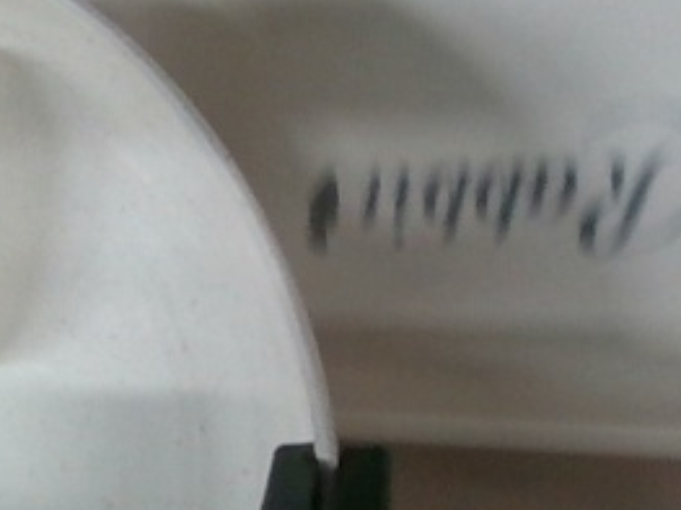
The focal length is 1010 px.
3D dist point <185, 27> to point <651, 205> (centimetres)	10.9
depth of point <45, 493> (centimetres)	20.3
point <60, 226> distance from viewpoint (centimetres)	18.8
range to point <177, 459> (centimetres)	18.9
